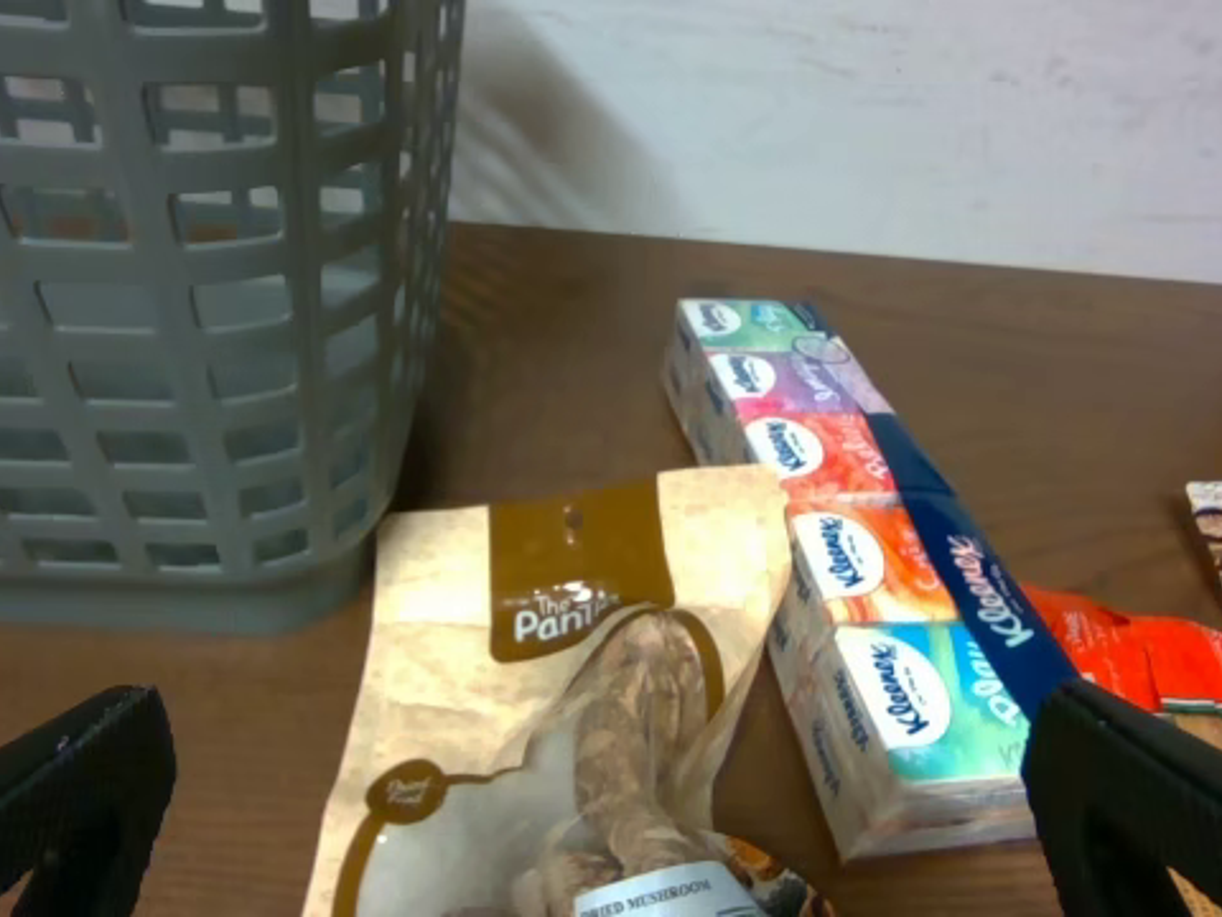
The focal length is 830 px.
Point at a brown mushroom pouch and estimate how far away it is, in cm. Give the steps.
Location: (571, 610)
Edges: (362, 691), (747, 691)
Apparent span = 747 - 362 = 385 px
Physical span ≈ 12.9 cm
Distance from the camera = focal length · physical span / apparent span = 830 · 12.9 / 385 = 27.8 cm
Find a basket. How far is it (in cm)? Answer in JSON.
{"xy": [120, 189], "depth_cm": 17.2}
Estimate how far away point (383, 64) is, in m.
0.194
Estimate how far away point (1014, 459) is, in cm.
42.5
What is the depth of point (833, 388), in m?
0.352
